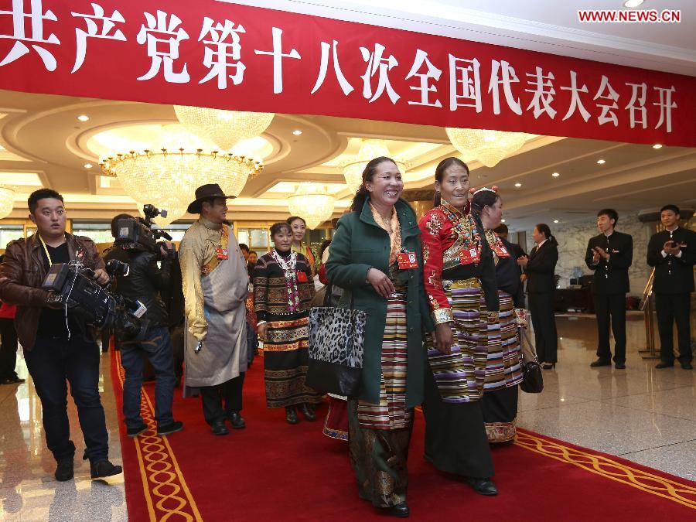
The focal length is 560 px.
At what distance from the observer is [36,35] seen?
2.52 meters

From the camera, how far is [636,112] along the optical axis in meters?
4.02

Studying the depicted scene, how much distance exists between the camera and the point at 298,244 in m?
4.94

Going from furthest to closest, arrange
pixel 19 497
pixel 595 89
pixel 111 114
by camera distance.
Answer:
pixel 111 114, pixel 595 89, pixel 19 497

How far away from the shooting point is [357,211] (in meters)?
2.46

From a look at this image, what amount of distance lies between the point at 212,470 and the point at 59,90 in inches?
77.4

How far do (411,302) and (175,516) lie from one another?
130 centimetres

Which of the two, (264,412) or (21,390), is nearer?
(264,412)

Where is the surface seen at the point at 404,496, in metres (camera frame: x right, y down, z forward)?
(0.23, 0.94, 2.25)

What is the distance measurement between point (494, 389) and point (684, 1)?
8.86ft

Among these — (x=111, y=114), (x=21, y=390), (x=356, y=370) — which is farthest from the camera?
(x=111, y=114)

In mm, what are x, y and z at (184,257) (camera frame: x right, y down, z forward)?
(-1031, -19, 3553)

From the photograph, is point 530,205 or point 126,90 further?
point 530,205

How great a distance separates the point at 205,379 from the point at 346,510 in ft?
5.23

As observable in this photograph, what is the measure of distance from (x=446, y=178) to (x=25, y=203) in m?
12.9

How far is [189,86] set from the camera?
279 centimetres

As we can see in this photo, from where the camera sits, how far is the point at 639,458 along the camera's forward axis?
9.09 feet

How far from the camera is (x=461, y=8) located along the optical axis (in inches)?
135

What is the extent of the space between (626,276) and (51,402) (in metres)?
5.17

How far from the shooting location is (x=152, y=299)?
12.1 ft

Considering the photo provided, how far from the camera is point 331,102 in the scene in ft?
10.2

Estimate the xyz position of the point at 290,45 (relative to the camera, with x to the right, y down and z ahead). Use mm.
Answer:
(-310, -1160, 3029)

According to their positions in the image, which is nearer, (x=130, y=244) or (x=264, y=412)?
(x=130, y=244)
